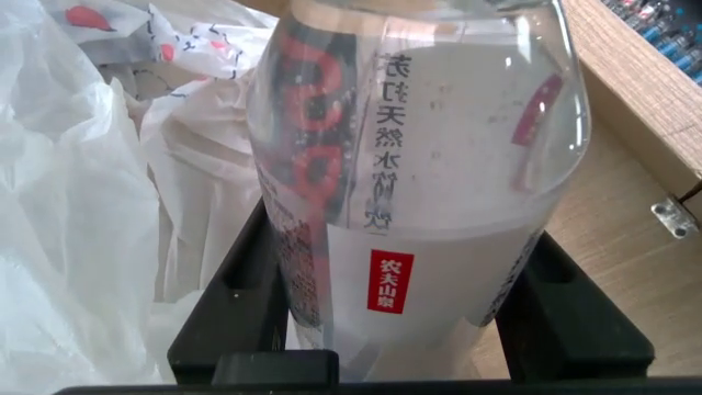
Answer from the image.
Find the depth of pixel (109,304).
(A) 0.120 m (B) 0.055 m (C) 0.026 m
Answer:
A
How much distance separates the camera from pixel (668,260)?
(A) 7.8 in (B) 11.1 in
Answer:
B
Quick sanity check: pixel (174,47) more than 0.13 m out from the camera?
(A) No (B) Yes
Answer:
B
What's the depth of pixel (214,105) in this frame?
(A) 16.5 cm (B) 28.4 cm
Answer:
B
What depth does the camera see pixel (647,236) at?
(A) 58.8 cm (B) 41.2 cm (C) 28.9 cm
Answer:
C
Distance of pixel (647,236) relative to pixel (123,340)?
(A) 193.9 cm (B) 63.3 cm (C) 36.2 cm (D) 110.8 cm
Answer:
C
